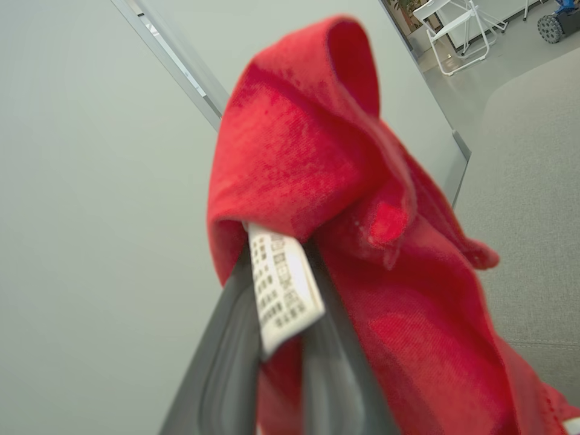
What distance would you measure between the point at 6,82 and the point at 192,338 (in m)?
0.53

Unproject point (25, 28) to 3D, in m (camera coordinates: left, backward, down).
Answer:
(0.450, -0.455, -0.325)

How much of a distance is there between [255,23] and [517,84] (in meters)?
0.88

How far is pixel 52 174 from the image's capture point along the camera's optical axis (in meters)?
0.44

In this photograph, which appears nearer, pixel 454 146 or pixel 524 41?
pixel 454 146

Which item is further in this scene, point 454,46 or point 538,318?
point 454,46

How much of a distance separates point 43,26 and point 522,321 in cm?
90.8

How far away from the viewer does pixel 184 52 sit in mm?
635

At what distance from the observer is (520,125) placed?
783 mm

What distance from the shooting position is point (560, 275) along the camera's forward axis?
1.364 ft

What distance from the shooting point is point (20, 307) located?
0.39 m

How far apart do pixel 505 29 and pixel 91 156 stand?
382.0 cm

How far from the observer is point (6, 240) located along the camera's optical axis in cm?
39.2

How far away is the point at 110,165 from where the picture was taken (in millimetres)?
501

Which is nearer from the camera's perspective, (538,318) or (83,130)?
(538,318)

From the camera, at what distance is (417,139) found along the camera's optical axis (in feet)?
3.72

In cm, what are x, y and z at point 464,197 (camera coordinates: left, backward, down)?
(-40.8, -70.5, -4.6)
